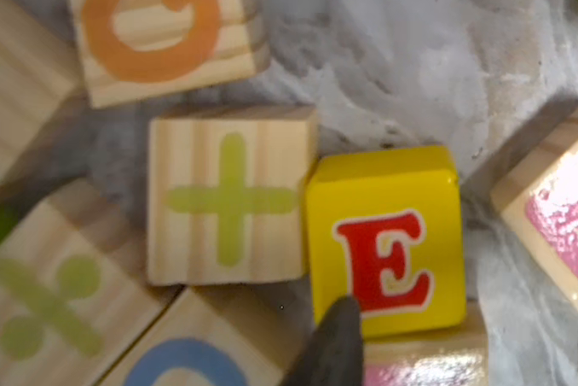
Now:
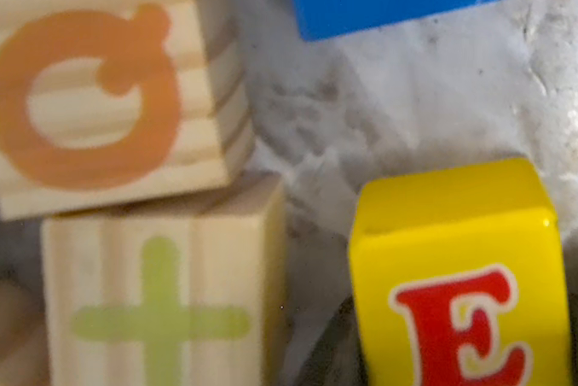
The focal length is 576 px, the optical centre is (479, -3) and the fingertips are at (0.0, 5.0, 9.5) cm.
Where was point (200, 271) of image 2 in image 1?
[262, 161]
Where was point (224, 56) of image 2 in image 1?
out of view
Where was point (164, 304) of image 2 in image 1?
[235, 185]
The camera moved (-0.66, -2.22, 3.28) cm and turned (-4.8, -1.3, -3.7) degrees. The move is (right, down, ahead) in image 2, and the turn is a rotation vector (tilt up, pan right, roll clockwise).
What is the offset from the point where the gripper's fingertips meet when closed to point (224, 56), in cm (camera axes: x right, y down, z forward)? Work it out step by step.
Same point in image 1: out of view, so can't triangulate
Estimated depth ≈ 8.3 cm
Right of the camera = (x - centre x) * depth / focal length = (224 - 479) * 8.3 / 576 = -3.7 cm
Down from the camera = (y - centre y) * depth / focal length = (56 - (-3)) * 8.3 / 576 = 0.9 cm
Offset = (right, down, depth) - fingertips = (-3.7, 0.9, 8.3) - (0.0, 5.0, 9.5) = (-3.7, -4.1, -1.2) cm
Is that point where the fingertips would close? no
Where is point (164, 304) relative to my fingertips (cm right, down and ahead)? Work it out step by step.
Same point in image 1: (235, 185)
Lens distortion: small
Without the rotation = (235, 185) rotated by (4.8, 1.3, 3.7) degrees = (246, 116)
Shift in y = 116 - 304 = -188 px
Pixels from centre = 116 - (-3) = 119 px
Depth = (focal length * move down - pixels from centre * move ahead) / shift = (576 * (-2.22) - 119 * 3.28) / (-188) = (-1278.72 - 390.32) / (-188) = -1669.04 / (-188) = 8.9 cm
Right of the camera ≈ -4.8 cm
Down from the camera ≈ 4.4 cm
Offset = (right, down, depth) - fingertips = (-4.8, 4.4, 8.9) - (0.0, 5.0, 9.5) = (-4.8, -0.6, -0.6) cm
Is that point where the fingertips would close? maybe
